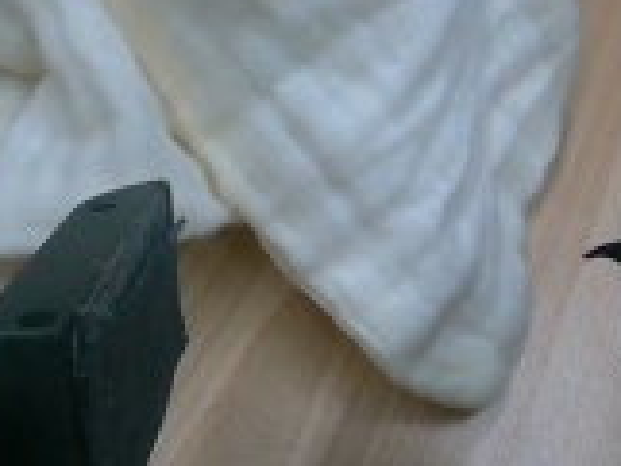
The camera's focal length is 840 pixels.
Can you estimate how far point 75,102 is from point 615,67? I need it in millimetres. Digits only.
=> 113
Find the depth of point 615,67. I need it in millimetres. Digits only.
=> 174
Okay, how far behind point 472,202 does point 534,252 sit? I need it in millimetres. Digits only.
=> 24
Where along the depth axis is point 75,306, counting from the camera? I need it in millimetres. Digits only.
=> 73
